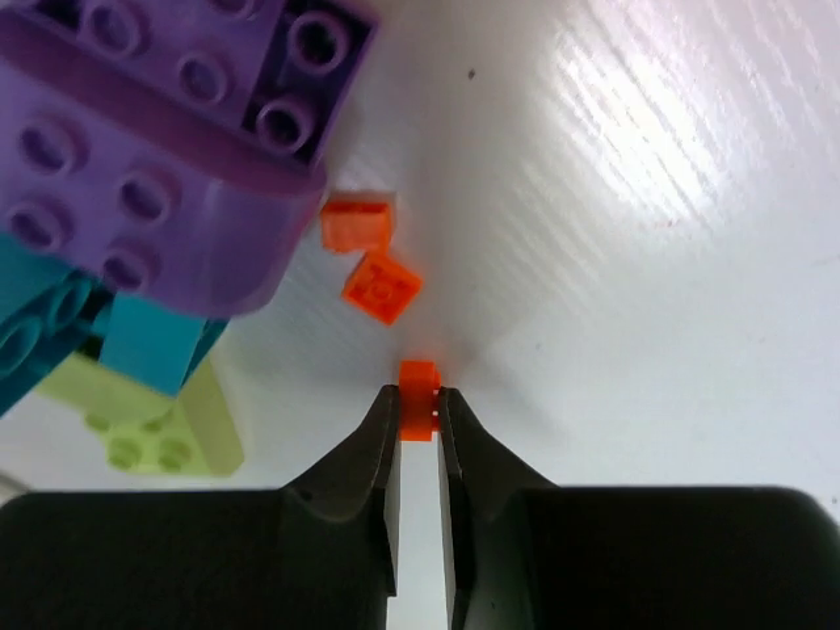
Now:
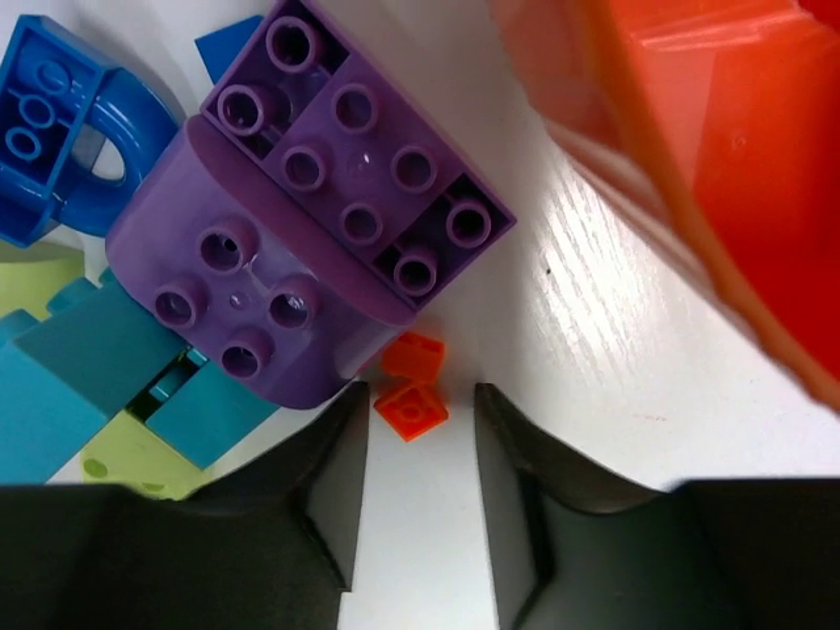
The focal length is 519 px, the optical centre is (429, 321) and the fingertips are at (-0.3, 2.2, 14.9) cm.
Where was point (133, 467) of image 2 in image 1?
[118, 411]
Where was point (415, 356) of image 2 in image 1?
[359, 225]
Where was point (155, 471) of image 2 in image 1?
[138, 410]
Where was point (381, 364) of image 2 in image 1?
[324, 245]
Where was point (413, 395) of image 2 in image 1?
[375, 271]
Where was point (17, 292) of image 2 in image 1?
out of view
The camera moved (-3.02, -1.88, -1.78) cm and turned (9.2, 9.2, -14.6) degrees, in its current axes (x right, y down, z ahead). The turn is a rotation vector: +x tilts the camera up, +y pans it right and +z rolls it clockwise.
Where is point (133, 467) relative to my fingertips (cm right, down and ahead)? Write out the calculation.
In image 1: (118, 411)
Lens distortion: small
With the camera's turn undone = (118, 411) rotated by (-9.2, -9.2, 14.6) degrees = (-48, 409)
Disparity in x = -48 - 133 = -181 px
Pixels from centre = -48 - 429 = -477 px
Depth = (focal length * move right - pixels from centre * move ahead) / disparity = (519 * (-3.02) - (-477) * (-1.78)) / (-181) = (-1567.38 - 849.06) / (-181) = -2416.44 / (-181) = 13.4 cm
Right of the camera: about -7.8 cm
Down from the camera: about 3.8 cm
From the fingertips = (right, down, depth) - fingertips = (-7.8, 3.8, 13.4) - (-0.3, 2.2, 14.9) = (-7.5, 1.6, -1.5) cm
Between the fingers? no
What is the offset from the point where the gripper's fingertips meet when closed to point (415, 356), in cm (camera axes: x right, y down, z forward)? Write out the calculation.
In image 1: (359, 225)
Lens distortion: small
With the camera's turn undone = (359, 225) rotated by (-9.2, -9.2, 14.6) degrees = (291, 282)
Disparity in x = 291 - 415 = -124 px
Pixels from centre = 291 - 429 = -138 px
Depth = (focal length * move right - pixels from centre * move ahead) / disparity = (519 * (-3.02) - (-138) * (-1.78)) / (-124) = (-1567.38 - 245.64) / (-124) = -1813.02 / (-124) = 14.6 cm
Right of the camera = (x - centre x) * depth / focal length = (415 - 429) * 14.6 / 519 = -0.4 cm
Down from the camera = (y - centre y) * depth / focal length = (356 - 321) * 14.6 / 519 = 1.0 cm
From the fingertips = (right, down, depth) - fingertips = (-0.4, 1.0, 14.6) - (-0.3, 2.2, 14.9) = (-0.1, -1.2, -0.3) cm
Between the fingers? maybe
